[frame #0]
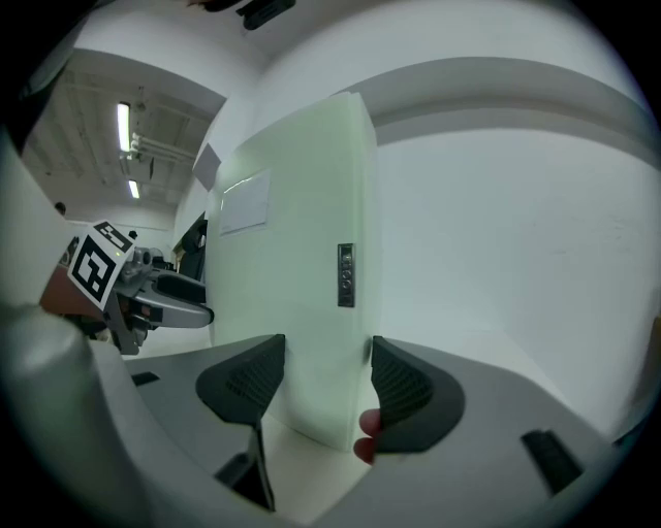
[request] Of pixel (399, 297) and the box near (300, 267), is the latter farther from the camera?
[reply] no
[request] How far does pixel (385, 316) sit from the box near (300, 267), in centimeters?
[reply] 39.2
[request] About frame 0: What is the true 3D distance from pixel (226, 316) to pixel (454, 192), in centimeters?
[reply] 52.3
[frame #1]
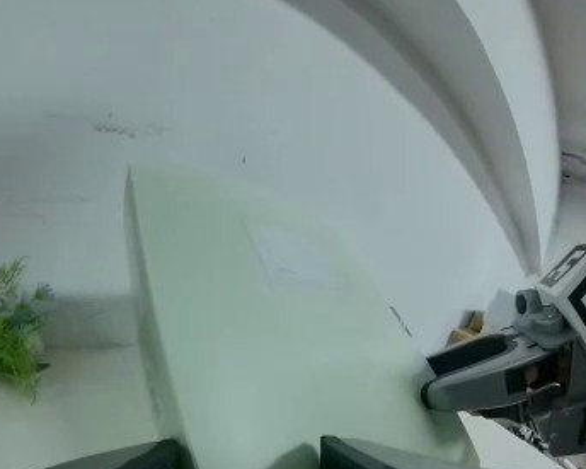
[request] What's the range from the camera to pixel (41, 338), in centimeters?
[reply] 20.7
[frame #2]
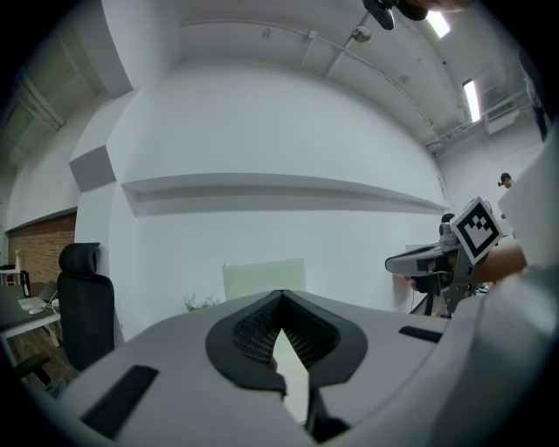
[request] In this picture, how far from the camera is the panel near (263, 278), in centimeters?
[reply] 34.9
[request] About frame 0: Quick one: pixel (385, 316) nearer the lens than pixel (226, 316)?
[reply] no
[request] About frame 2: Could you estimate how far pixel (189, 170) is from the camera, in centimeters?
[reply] 54.1
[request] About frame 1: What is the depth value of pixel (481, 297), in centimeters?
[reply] 137.3
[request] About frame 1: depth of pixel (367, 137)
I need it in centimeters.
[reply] 52.8
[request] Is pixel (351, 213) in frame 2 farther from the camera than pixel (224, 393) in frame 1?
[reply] yes
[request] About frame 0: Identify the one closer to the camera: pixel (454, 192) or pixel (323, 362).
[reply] pixel (323, 362)
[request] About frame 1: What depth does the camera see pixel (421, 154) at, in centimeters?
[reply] 66.7
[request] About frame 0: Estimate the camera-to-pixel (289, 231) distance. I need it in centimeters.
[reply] 10.7
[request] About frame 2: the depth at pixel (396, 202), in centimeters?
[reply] 118.9
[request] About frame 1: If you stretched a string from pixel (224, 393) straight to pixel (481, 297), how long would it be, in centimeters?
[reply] 174.8
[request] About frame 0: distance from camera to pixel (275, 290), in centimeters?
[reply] 10.9
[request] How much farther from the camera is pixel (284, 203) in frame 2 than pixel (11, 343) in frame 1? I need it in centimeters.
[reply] 67.3
